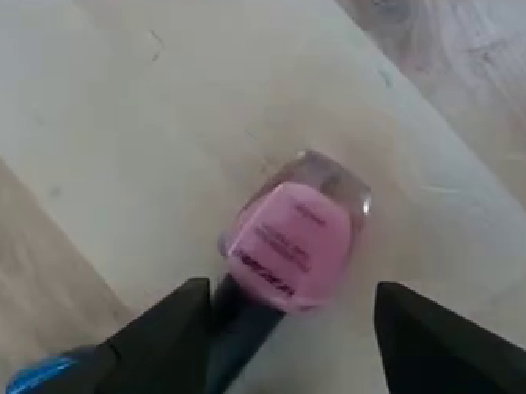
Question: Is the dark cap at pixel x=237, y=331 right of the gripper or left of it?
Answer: Left.

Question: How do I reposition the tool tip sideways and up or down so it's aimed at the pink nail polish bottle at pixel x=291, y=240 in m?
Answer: Left by 0.001 m / up by 0.013 m.

